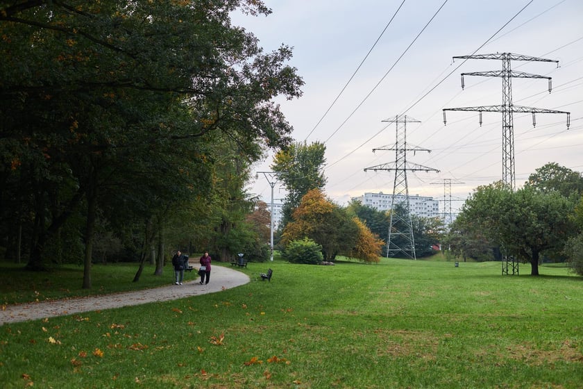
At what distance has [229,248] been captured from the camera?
4984cm

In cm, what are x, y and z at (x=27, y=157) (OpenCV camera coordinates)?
(-725, -102, 1443)

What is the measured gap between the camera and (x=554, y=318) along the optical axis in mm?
14492

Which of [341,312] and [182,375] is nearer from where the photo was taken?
[182,375]

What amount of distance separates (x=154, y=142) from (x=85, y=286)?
27.1 ft

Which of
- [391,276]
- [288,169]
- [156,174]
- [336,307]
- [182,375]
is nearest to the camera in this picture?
[182,375]

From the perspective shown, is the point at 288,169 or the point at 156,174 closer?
the point at 156,174

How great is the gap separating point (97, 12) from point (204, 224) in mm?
18658

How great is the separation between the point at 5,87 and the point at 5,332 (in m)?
8.02

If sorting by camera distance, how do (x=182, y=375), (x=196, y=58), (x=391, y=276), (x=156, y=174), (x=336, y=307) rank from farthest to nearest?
(x=391, y=276) → (x=156, y=174) → (x=336, y=307) → (x=196, y=58) → (x=182, y=375)

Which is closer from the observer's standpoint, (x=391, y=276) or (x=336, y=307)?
(x=336, y=307)

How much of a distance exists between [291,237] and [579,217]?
114ft

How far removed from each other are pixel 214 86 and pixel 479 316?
33.6ft

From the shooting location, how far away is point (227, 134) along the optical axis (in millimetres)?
18125

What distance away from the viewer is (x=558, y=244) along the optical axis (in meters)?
40.1

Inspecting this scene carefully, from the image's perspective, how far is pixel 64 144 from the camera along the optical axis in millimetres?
16375

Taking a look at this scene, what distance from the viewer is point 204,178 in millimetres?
21922

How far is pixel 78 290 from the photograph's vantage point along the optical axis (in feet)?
66.8

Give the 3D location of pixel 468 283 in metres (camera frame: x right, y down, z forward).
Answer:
(10.34, 5.18, 30.75)

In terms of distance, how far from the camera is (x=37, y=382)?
6.49m

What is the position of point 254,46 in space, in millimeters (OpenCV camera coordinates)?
(-1245, -4968, 17609)

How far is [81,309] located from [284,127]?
8.23 m

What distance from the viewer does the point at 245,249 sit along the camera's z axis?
50.2 meters
